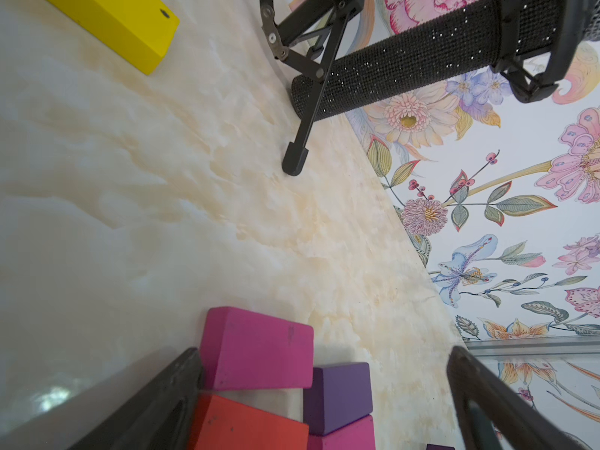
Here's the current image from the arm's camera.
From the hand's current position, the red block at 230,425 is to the left.
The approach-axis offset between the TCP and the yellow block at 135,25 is 0.064 metres.
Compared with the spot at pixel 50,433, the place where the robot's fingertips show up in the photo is higher.
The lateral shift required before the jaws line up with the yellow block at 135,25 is 0.078 metres left.
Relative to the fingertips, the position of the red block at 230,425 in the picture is lower.
